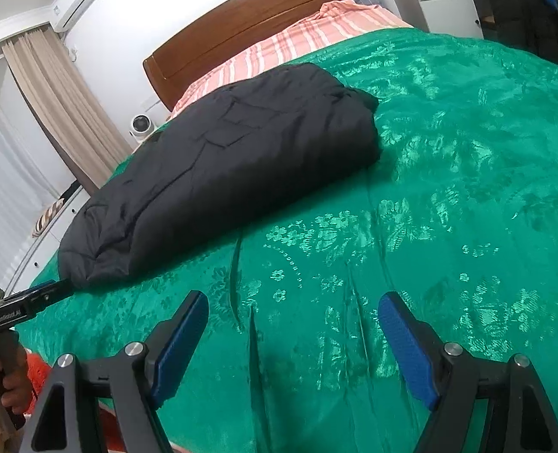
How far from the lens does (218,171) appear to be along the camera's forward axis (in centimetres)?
21.3

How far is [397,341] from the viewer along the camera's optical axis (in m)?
0.09

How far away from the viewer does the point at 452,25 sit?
0.99 m

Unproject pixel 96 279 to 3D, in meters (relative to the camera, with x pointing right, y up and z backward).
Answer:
(-0.246, -0.070, -0.291)

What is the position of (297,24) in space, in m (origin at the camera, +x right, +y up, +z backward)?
(0.104, 1.315, -1.360)

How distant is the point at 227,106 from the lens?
9.97 inches

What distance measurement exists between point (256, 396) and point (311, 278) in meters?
0.08

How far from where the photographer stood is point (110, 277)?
10.90 inches

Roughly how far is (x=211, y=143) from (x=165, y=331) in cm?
19.2

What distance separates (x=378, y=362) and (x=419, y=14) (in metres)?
1.85

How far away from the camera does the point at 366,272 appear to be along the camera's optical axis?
0.14 metres

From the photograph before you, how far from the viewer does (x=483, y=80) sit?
0.21 m

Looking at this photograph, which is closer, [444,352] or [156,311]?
[444,352]

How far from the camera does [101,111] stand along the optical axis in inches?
85.51

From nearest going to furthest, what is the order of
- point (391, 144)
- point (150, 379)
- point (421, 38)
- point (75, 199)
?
point (150, 379), point (391, 144), point (421, 38), point (75, 199)

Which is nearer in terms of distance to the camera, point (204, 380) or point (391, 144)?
point (204, 380)

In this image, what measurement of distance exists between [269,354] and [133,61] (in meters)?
2.65

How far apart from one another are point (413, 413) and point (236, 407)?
0.317ft

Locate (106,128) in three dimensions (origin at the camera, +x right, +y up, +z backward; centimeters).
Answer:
(-184.5, 102.3, -223.9)

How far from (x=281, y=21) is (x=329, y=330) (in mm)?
1956

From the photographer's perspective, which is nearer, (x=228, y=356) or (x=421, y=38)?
(x=228, y=356)

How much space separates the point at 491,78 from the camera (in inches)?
7.91

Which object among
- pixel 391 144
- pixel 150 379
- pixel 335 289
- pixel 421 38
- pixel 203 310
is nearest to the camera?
pixel 150 379
